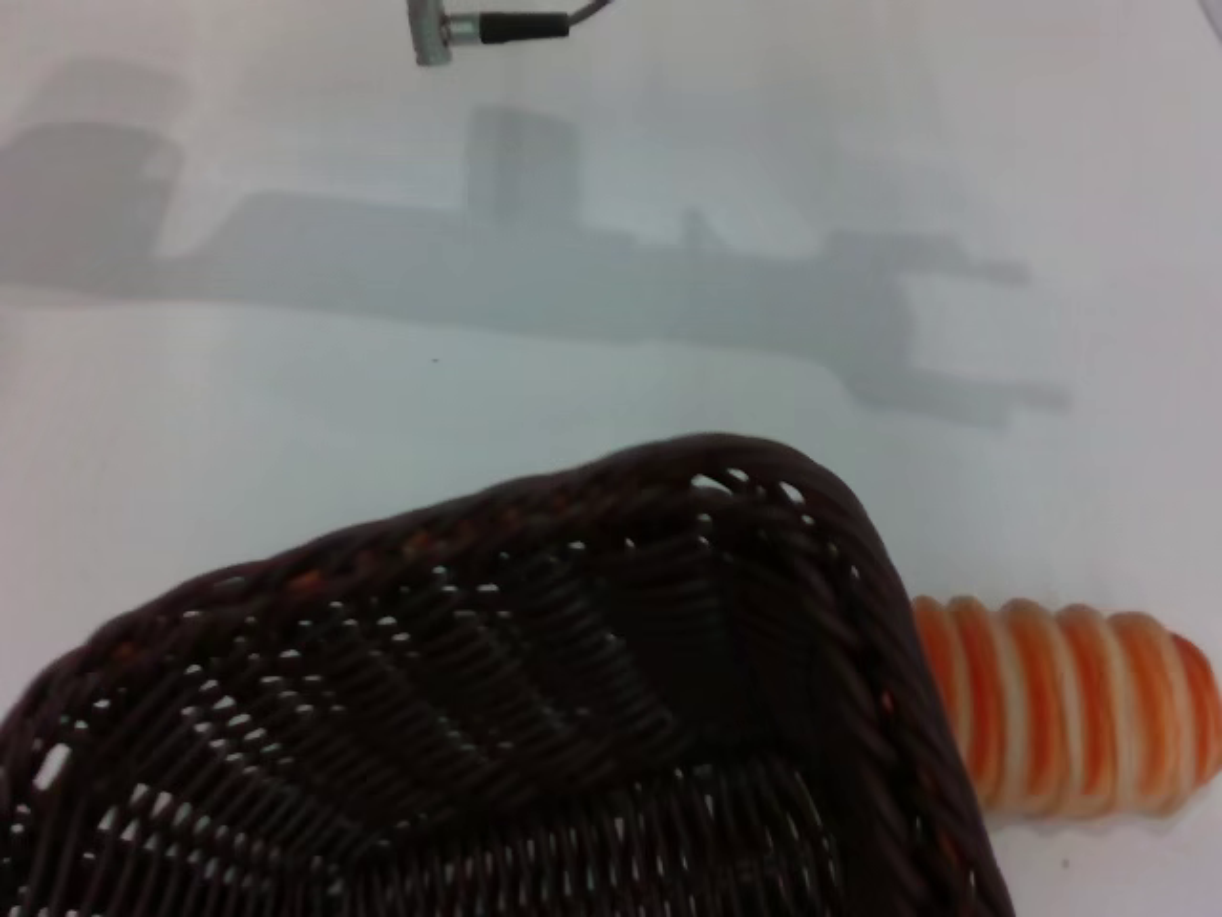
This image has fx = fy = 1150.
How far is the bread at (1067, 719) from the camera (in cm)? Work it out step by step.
True size ≈ 5.9 cm
Opposite edges: (1067, 608), (1067, 818)
Size in the image = 818 − 608 = 210 px
Depth = focal length × true size / size in the image = 1150 × 5.9 / 210 = 32.3 cm
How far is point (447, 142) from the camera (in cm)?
47.1
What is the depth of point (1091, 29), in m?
0.609
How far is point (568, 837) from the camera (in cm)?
30.0
